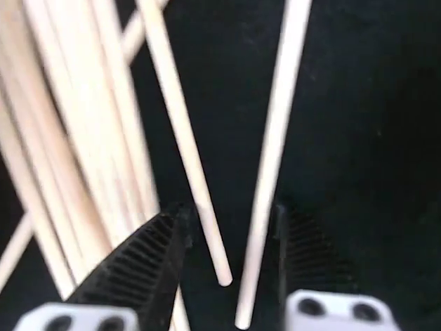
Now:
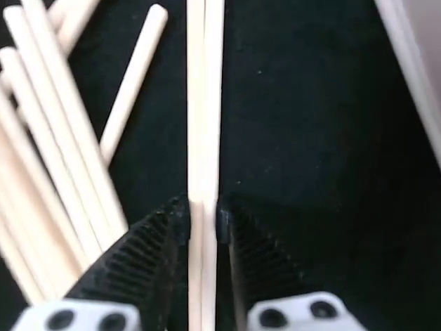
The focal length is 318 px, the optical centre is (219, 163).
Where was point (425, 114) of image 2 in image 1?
out of view
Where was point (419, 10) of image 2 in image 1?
out of view
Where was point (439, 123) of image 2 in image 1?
out of view
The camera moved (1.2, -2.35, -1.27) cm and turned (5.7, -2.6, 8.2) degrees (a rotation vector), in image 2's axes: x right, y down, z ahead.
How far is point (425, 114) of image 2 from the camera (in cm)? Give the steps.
Same point in image 1: out of view, so can't triangulate
Depth ≈ 11.2 cm
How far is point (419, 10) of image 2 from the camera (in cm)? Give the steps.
Same point in image 1: out of view, so can't triangulate
Depth ≈ 10.0 cm
